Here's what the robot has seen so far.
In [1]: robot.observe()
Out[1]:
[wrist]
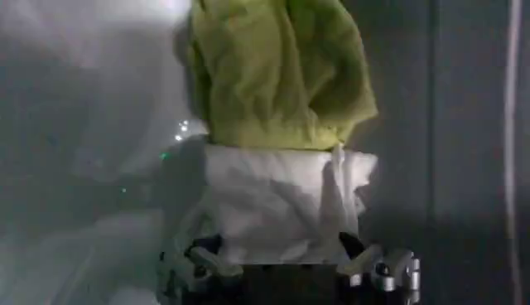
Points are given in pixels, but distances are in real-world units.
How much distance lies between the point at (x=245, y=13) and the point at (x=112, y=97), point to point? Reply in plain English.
The real-world distance between the point at (x=245, y=13) and the point at (x=112, y=97) is approximately 0.090 m.
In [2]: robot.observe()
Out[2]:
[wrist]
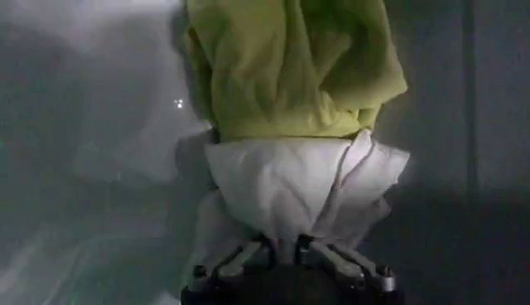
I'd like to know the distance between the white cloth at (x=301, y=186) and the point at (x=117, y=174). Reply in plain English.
Between the white cloth at (x=301, y=186) and the point at (x=117, y=174), the distance is 0.103 m.
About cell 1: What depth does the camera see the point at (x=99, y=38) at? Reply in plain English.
The point at (x=99, y=38) appears at a camera distance of 0.147 m.
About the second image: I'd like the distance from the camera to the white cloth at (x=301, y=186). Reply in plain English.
Looking through the camera, the white cloth at (x=301, y=186) is about 0.145 m away.
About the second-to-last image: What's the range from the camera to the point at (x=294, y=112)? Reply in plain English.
Along the camera's viewing axis, the point at (x=294, y=112) is 0.161 m out.
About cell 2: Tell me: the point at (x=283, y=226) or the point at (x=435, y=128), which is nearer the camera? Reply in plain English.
The nearer to the camera, of the point at (x=283, y=226) and the point at (x=435, y=128), is the point at (x=283, y=226).
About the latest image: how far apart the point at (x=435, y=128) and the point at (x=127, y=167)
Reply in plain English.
The 3D distance between the point at (x=435, y=128) and the point at (x=127, y=167) comes to 0.209 m.
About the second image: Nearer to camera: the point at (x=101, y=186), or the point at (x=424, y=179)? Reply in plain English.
Between the point at (x=101, y=186) and the point at (x=424, y=179), the one closer to the camera is the point at (x=101, y=186).
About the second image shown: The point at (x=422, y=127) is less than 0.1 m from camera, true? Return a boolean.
False
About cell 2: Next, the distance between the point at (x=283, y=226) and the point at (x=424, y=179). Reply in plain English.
The Euclidean distance from the point at (x=283, y=226) to the point at (x=424, y=179) measures 0.121 m.
